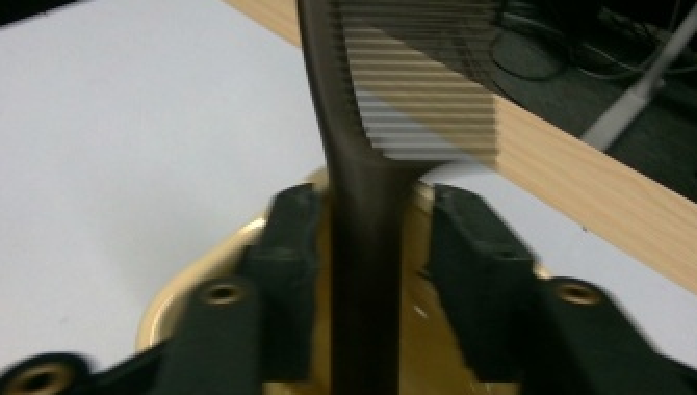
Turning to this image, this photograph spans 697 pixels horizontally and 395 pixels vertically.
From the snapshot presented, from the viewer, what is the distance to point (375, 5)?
0.094 meters

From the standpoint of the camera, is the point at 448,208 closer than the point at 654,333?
Yes

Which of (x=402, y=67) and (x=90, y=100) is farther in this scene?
(x=90, y=100)

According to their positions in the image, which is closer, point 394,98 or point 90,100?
point 394,98

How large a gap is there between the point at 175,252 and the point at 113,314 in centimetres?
4.0

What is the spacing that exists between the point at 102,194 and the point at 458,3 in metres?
0.222

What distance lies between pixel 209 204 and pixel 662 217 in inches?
11.20

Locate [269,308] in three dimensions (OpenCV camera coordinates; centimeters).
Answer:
(-1.3, 1.8, 7.4)

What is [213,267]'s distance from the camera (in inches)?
3.37

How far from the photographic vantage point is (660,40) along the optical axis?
4.929ft

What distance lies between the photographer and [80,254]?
0.725 feet

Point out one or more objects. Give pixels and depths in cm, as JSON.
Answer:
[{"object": "dark comb", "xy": [404, 48], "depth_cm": 9.4}]

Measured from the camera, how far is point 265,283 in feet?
0.241

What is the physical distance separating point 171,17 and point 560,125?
4.054 feet

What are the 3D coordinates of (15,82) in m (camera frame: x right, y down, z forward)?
(-0.222, -0.077, 0.293)

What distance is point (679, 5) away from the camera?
1.335 m

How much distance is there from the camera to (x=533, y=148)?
1.058 feet

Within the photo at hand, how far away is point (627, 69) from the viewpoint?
1.512 meters
